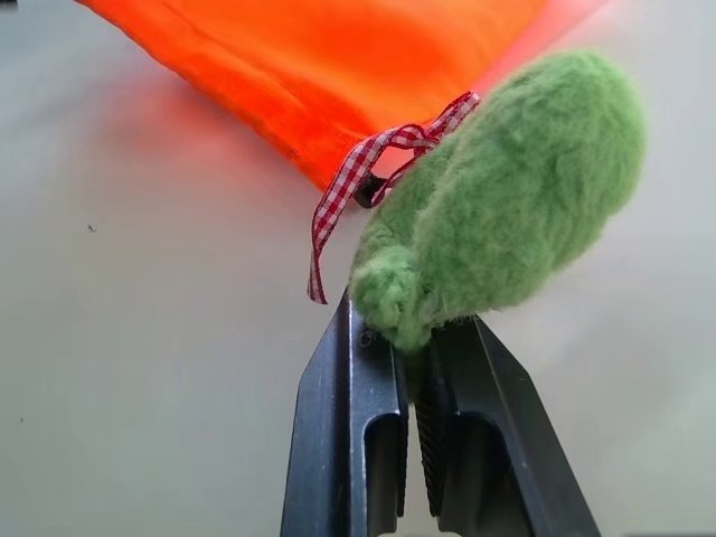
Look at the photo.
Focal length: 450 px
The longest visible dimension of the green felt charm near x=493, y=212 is 50 mm.
